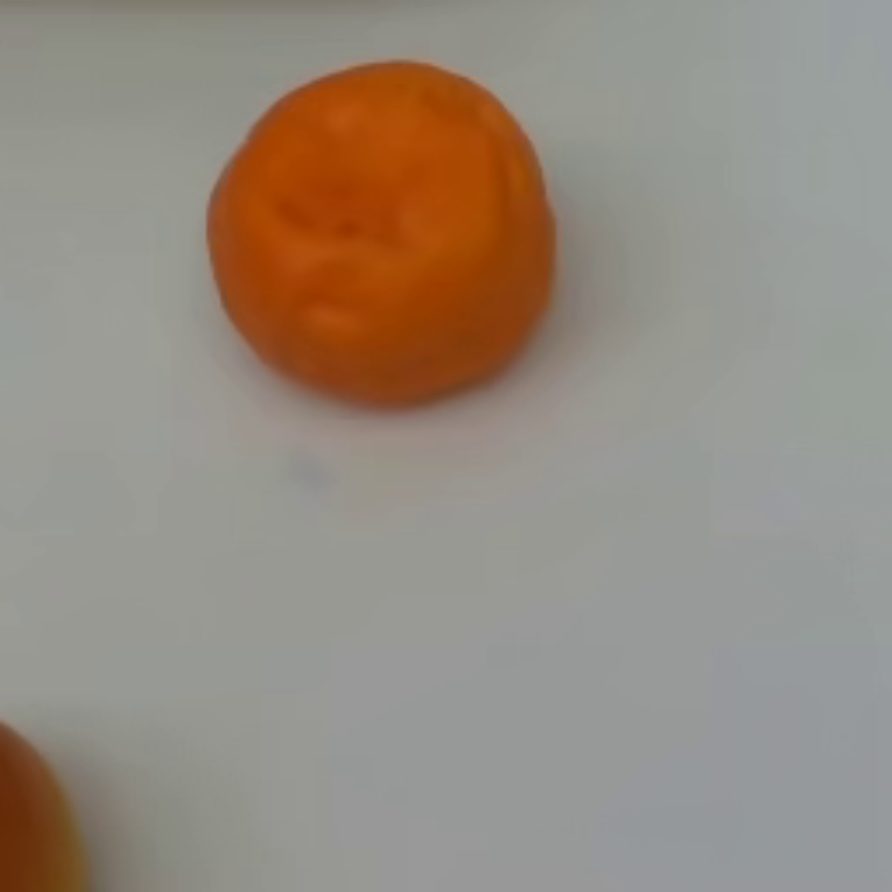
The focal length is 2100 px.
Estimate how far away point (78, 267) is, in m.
0.486
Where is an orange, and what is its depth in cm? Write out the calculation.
Pixel: (383, 229)
Endpoints: (222, 290), (544, 182)
Size in pixels = sqrt((544 - 222)^2 + (290 - 182)^2) = 340 px
Physical size: about 7.0 cm
Distance from the camera = focal length * physical size / size in pixels = 2100 * 7.0 / 340 = 43.2 cm
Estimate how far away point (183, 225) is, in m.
0.493
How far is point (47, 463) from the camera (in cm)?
44.9
